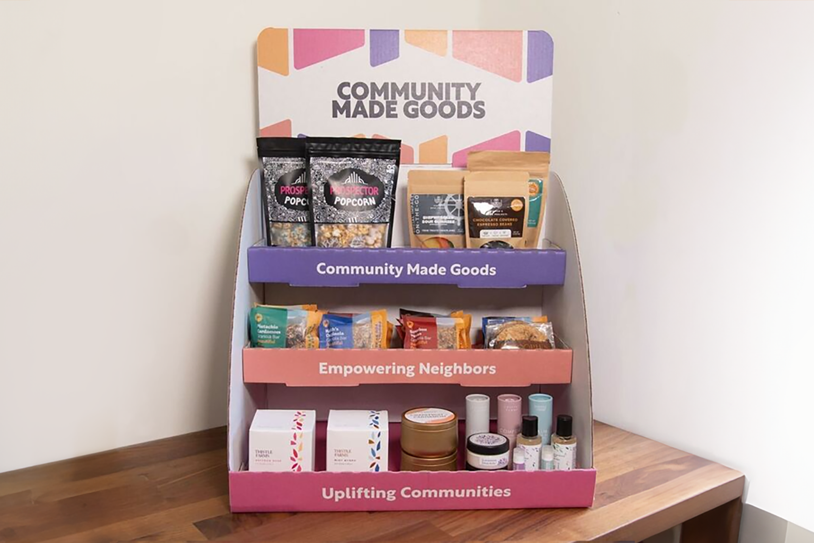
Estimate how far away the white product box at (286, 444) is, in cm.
102.1
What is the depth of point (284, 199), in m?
1.198
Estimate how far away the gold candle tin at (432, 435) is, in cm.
107.4
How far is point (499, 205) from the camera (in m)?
1.215
